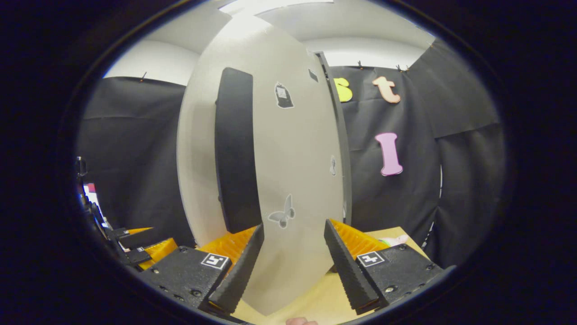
whether pixel (267, 141) is farther from the viewer than pixel (327, 198)
a. No
b. Yes
a.
Which is nearer to the camera, would you say: pixel (219, 165) or pixel (397, 215)?
a. pixel (219, 165)
b. pixel (397, 215)
a.
Is pixel (176, 206) or is pixel (235, 261) the farther one from the camera?
a. pixel (176, 206)
b. pixel (235, 261)
a.
How far does pixel (176, 206) sit from pixel (327, 198)?
a. 88.7 centimeters
b. 44.0 centimeters
a.
What's the distance between pixel (397, 215) and pixel (343, 144)?
a. 137.5 centimeters
b. 79.1 centimeters
b.
Quick one: depth of pixel (343, 144)?
a. 19.6 centimeters
b. 36.0 centimeters
b.
Measure the straight-line distance from pixel (235, 261) to pixel (267, 141).
a. 13.8 centimeters
b. 22.3 centimeters
c. 8.5 centimeters
d. 36.2 centimeters
a.
